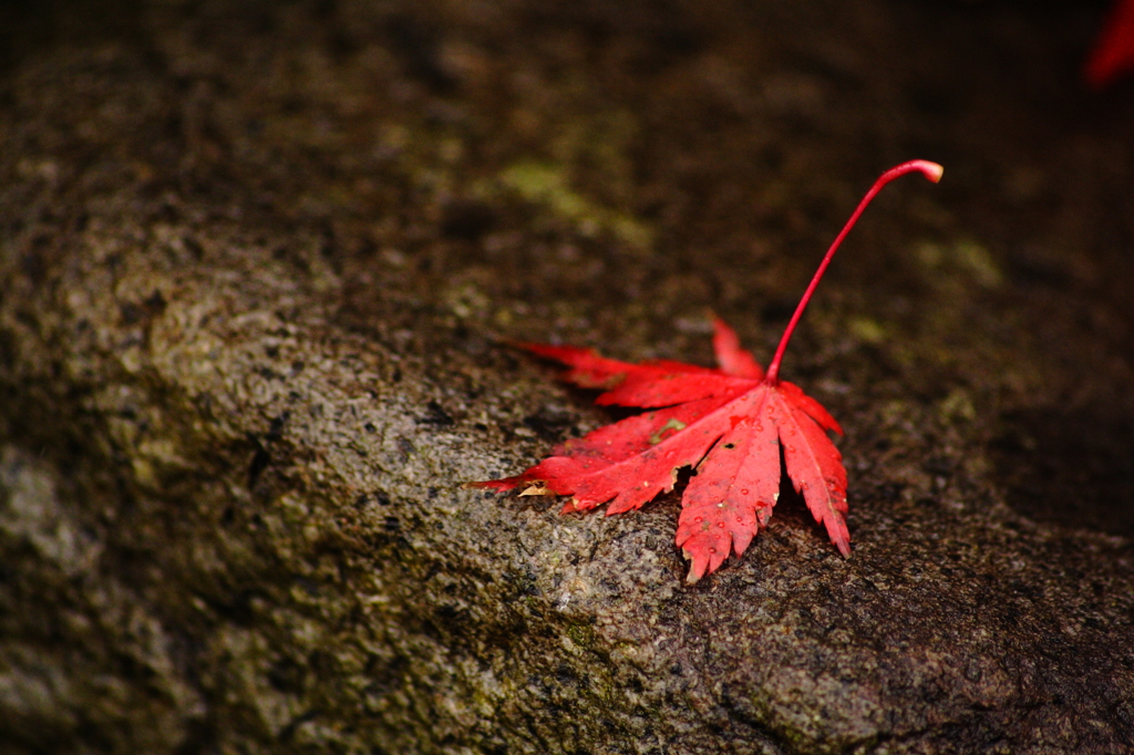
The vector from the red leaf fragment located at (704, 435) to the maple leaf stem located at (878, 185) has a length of 4.8 cm.
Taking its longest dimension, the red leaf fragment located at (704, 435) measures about 8.7 cm.
